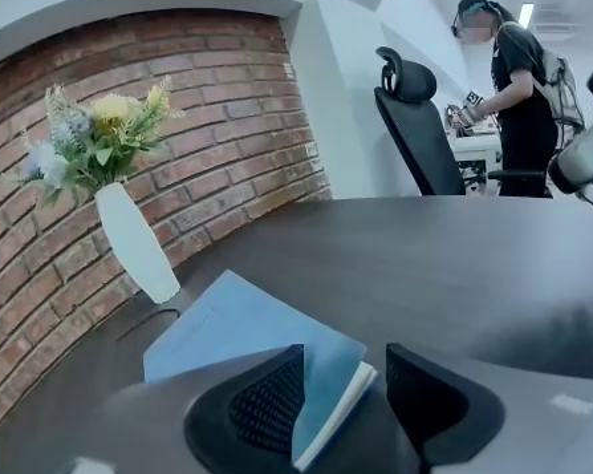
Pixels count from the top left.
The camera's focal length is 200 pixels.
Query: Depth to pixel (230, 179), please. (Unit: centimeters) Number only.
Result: 56.5
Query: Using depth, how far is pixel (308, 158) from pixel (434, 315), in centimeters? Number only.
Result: 69.7
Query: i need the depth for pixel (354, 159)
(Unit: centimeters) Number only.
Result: 64.5
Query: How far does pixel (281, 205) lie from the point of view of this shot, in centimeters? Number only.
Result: 66.8
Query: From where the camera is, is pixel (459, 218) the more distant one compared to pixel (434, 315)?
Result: yes
